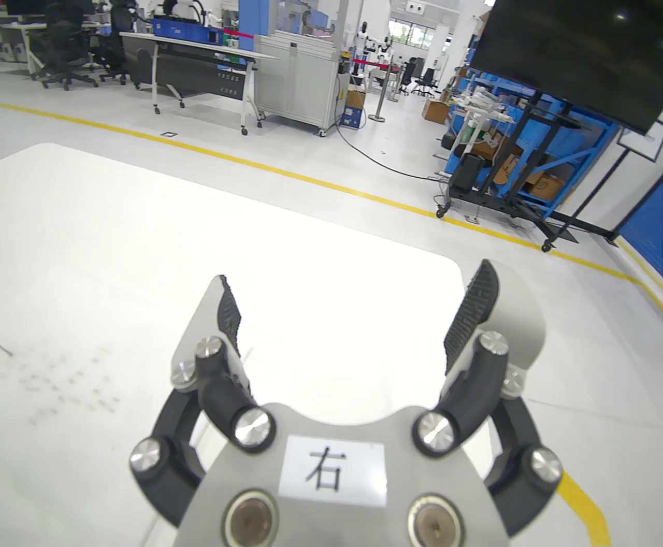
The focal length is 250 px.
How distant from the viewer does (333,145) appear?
2.82 metres

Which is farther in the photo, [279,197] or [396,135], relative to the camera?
[396,135]

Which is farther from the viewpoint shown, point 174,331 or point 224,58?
point 224,58

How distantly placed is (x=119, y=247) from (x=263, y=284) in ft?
0.78

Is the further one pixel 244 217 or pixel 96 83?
pixel 96 83

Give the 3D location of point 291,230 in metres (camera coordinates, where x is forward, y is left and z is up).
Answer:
(0.459, 0.074, 0.057)

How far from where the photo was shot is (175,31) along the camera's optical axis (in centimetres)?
222.9

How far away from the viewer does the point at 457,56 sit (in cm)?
546.3

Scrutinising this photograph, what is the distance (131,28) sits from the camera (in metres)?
3.05

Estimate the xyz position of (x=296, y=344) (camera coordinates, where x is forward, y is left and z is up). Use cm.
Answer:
(30.4, 4.4, -10.3)

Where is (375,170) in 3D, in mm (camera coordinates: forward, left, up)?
(2478, -444, 915)

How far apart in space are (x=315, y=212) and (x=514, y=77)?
4.912 ft

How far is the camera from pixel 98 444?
198 millimetres

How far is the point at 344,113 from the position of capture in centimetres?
338.5

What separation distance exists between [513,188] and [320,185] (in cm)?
163.7

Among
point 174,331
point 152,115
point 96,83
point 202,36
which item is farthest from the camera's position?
point 96,83

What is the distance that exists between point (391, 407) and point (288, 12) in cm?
364.6

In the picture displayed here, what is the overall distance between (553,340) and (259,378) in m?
1.61

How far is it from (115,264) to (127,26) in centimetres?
500.9

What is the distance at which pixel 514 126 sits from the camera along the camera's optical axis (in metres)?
2.28

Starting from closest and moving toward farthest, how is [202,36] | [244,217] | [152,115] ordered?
1. [244,217]
2. [202,36]
3. [152,115]

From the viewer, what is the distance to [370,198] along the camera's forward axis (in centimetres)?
206.0

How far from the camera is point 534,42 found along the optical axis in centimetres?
127.5
